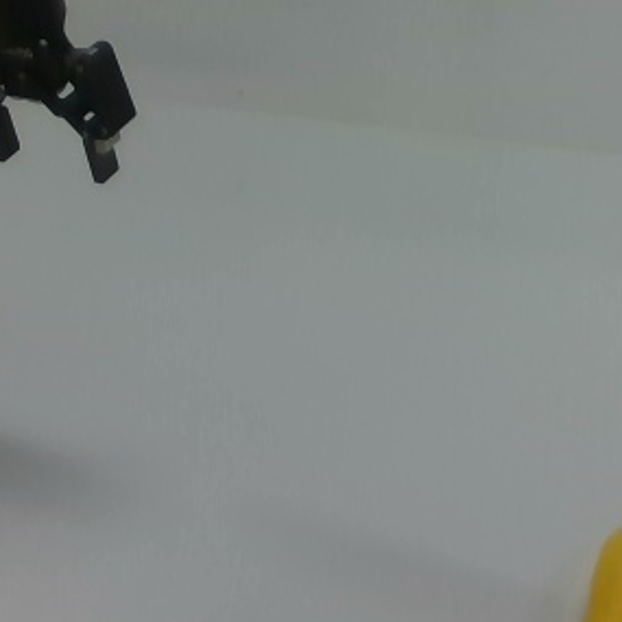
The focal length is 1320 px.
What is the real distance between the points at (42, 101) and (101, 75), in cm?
5.0
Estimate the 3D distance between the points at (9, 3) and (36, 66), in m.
0.06
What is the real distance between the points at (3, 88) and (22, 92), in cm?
1.8
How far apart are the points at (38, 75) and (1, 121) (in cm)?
8.8
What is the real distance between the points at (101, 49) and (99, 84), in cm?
2.3
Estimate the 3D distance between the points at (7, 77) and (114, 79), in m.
0.08
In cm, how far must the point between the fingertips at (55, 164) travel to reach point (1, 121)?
5.2
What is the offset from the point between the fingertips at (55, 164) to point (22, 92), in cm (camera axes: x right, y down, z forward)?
-1.4, -4.9, -4.6
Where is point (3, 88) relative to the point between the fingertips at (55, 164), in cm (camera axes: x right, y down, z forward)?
-2.9, -5.2, -3.8
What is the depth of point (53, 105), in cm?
88.7
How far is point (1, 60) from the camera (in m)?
0.90
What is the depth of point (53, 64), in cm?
87.3
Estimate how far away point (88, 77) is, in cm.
86.0
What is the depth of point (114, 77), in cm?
87.9
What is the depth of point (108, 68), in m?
0.87
